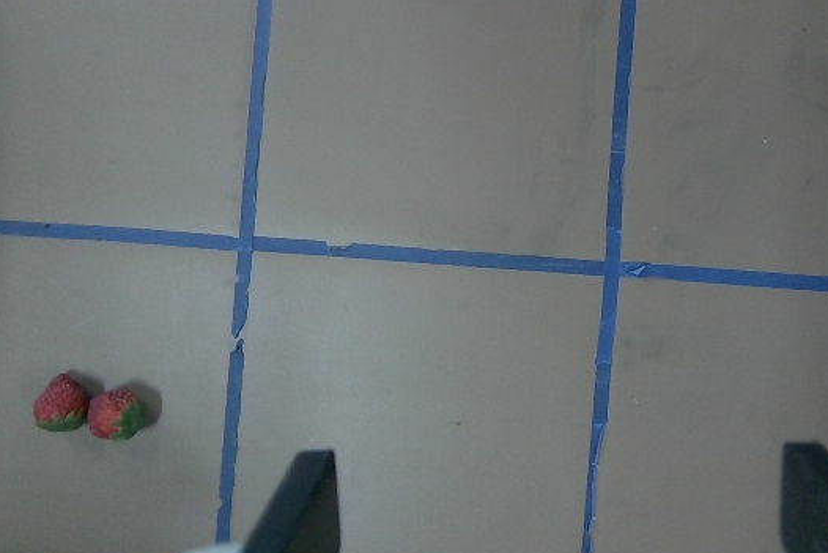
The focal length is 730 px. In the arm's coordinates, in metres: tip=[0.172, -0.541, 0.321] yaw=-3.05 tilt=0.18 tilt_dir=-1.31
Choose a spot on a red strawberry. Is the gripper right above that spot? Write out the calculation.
Red strawberry: at (62, 404)
Going straight down, the gripper lands at: (540, 324)
Error right in the picture ≈ -0.308 m
Error up in the picture ≈ -0.045 m
Picture right, in the arm's axes = (cos(yaw), sin(yaw)) = (cos(-3.05), sin(-3.05)) = (-0.996, -0.091)
Picture up, in the arm's axes = (-sin(yaw), cos(yaw)) = (0.091, -0.996)
Move = error right * picture right + error up * picture up = -0.308 * (-0.996, -0.091) + (-0.045) * (0.091, -0.996) = (0.303, 0.073) m
Goal = tip + move = (0.172, -0.541) + (0.303, 0.073) = (0.475, -0.468) m
Length of the move = sqrt(0.303^2 + 0.073^2) = 0.312 m
Lined up (within 0.02 m)? 0.312 >= 0.02, so no
